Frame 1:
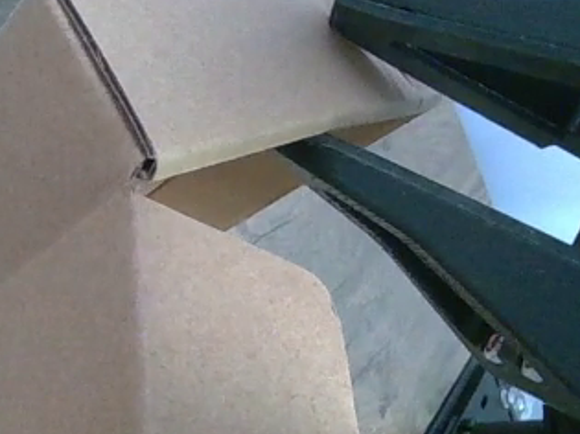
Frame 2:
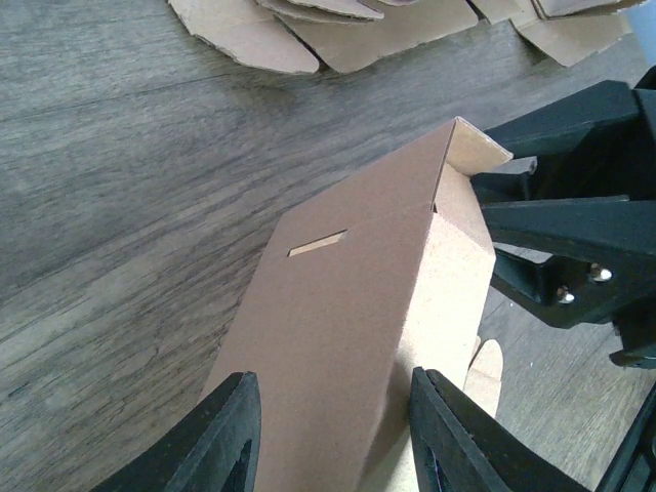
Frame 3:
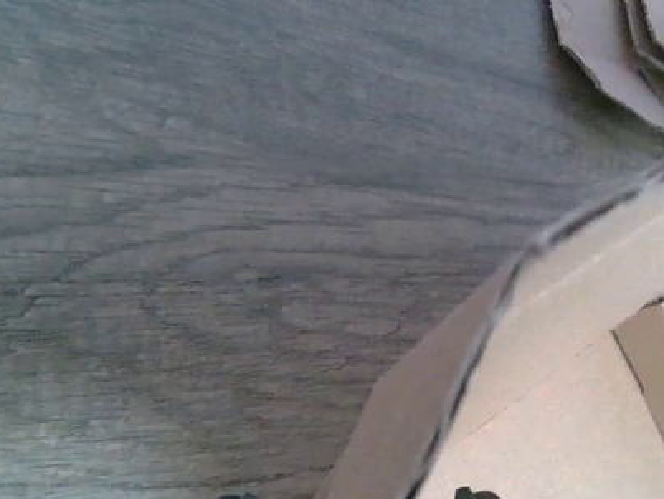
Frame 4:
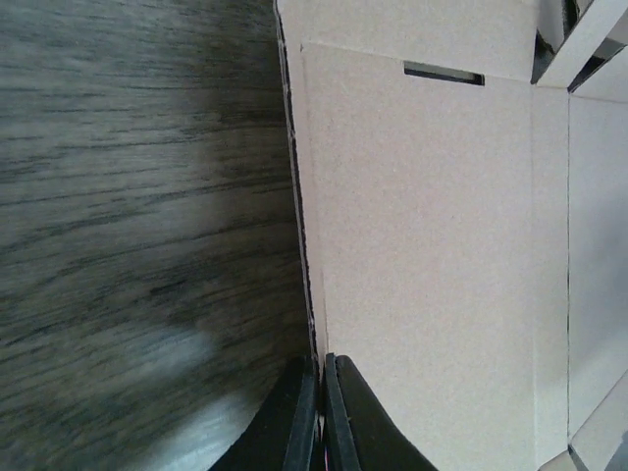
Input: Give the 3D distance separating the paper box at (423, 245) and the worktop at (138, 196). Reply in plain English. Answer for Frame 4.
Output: A string stretched from the paper box at (423, 245) to the worktop at (138, 196) would measure 96 mm.
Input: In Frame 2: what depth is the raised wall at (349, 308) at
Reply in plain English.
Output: The estimated depth of the raised wall at (349, 308) from the camera is 119 mm.
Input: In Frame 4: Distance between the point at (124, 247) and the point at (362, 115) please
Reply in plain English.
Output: Between the point at (124, 247) and the point at (362, 115), the distance is 78 mm.
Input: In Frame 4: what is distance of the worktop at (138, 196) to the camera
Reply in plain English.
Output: The distance from the camera to the worktop at (138, 196) is 84 mm.
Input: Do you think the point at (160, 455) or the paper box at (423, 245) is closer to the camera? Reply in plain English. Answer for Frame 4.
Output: Comparing the point at (160, 455) with the paper box at (423, 245), the nearer to the camera is the point at (160, 455).
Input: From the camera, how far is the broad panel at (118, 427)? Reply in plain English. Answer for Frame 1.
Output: The broad panel at (118, 427) is at a depth of 84 mm.
